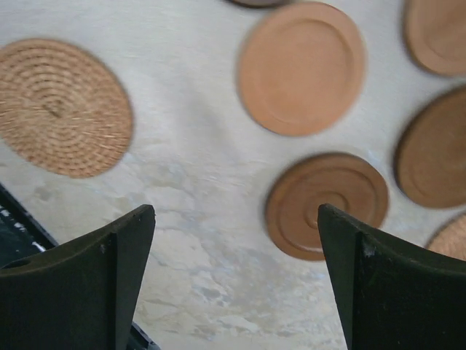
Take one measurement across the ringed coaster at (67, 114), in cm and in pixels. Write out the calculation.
Real size ≈ 9.6 cm
Edges: (66, 43), (66, 174)
Apparent size = 174 - 43 = 131 px
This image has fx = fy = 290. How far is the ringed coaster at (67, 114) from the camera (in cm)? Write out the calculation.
Depth = focal length * real size / apparent size = 290 * 9.6 / 131 = 21.3 cm
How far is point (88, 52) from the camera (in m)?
0.190
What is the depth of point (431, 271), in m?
0.063
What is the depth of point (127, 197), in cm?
24.3
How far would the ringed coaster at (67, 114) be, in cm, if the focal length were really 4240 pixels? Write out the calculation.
Depth = focal length * real size / apparent size = 4240 * 9.6 / 131 = 310.7 cm
